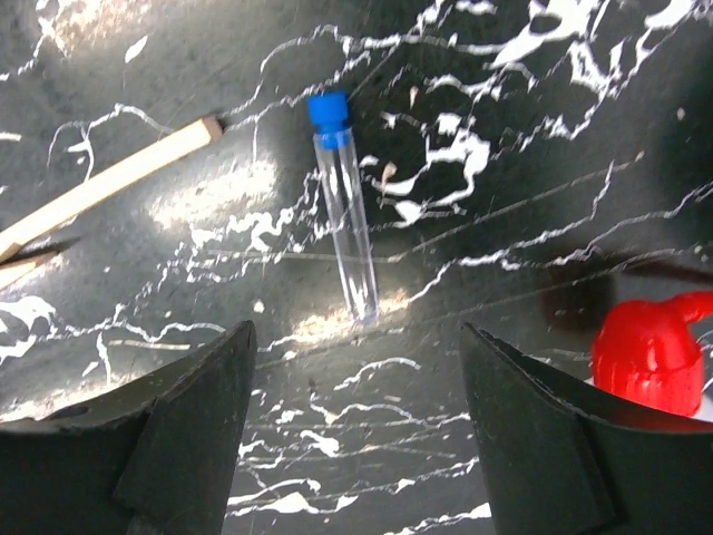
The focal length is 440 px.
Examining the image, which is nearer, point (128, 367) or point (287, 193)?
point (287, 193)

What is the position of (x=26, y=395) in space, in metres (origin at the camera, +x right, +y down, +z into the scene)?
(-0.160, 0.059, 0.207)

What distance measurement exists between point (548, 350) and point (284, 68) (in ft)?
0.507

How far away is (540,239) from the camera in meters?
0.168

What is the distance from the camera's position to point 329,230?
0.168m

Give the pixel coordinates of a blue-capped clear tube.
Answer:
(343, 213)

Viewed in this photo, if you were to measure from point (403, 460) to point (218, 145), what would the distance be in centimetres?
17.0

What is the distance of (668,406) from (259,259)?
0.508 feet

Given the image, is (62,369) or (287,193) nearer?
(287,193)

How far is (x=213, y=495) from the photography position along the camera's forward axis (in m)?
0.104

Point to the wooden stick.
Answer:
[106, 187]

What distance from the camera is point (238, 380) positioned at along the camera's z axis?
0.126 meters

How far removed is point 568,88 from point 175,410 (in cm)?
15.1

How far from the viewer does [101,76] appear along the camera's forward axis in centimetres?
14.7

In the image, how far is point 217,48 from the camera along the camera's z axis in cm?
14.2

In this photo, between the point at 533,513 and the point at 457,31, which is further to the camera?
the point at 457,31

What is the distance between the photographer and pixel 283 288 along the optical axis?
0.179 m

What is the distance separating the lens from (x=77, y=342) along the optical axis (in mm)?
193

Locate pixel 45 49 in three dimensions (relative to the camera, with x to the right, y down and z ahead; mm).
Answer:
(-105, -74, 144)

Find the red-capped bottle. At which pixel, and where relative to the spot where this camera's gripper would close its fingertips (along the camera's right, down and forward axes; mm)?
(648, 349), offset (97, 6, -7)
